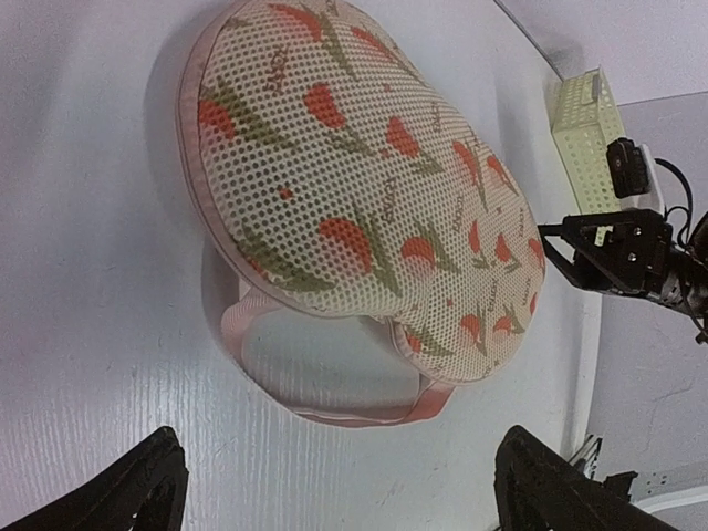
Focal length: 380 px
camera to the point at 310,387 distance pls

~0.210 meters.

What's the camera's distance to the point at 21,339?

~0.117 meters.

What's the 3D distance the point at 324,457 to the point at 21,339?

~0.182 meters.

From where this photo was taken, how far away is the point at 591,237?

~0.262 meters.

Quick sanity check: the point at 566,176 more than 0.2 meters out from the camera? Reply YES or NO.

YES.

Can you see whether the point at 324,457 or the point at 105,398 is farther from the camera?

The point at 324,457.

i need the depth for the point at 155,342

~0.157 meters.

